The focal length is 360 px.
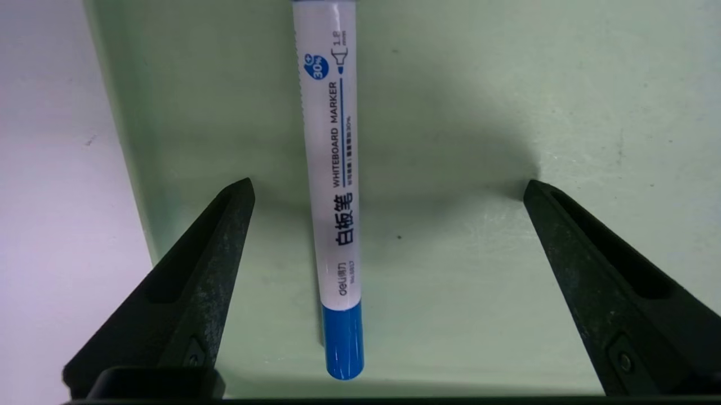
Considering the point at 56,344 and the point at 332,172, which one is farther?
the point at 56,344

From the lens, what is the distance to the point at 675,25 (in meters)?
0.104

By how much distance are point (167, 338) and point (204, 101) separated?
7.8cm

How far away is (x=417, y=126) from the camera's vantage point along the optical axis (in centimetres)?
11.8

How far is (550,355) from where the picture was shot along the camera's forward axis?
0.161m

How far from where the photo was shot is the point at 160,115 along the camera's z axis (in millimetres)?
118

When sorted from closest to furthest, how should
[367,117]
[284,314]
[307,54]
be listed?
1. [307,54]
2. [367,117]
3. [284,314]

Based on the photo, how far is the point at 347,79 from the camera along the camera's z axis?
0.099m

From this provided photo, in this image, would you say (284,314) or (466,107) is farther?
(284,314)

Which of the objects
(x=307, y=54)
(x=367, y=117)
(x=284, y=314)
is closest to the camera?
(x=307, y=54)

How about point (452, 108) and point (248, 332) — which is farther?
point (248, 332)

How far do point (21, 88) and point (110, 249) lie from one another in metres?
0.063

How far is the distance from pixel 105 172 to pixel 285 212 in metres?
0.067

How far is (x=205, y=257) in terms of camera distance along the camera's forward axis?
0.279ft

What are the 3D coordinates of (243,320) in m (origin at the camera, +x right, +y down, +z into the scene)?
(-0.050, 0.050, 0.156)

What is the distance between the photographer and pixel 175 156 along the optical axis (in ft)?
0.407

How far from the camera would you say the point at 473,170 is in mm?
124

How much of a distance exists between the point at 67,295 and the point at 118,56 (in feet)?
0.356

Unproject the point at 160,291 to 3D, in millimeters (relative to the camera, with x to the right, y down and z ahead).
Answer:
(-43, 18, 77)

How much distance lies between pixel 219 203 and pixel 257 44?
49 millimetres

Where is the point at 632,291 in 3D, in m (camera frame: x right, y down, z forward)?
(0.057, 0.018, 0.075)

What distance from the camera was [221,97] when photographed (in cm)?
11.5

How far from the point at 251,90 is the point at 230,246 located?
50 mm
